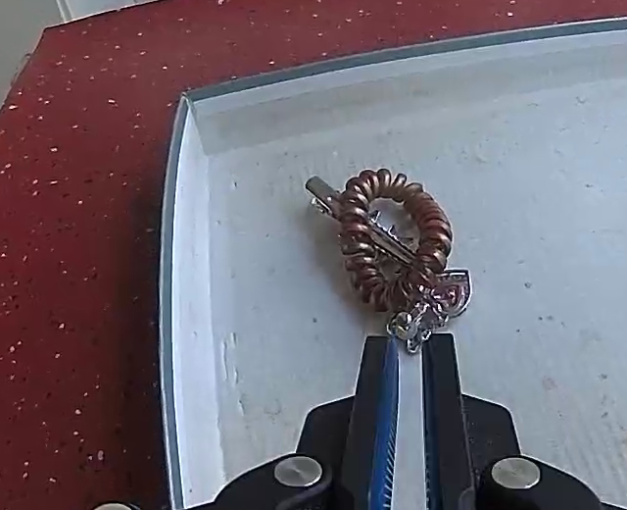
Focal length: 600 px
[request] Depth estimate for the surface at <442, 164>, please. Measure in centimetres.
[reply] 24.4 centimetres
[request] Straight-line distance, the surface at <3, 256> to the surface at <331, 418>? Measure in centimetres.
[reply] 22.4 centimetres
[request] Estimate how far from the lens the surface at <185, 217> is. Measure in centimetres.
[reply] 22.4 centimetres
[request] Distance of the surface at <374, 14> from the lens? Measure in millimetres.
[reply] 339 millimetres
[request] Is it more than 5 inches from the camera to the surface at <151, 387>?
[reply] Yes
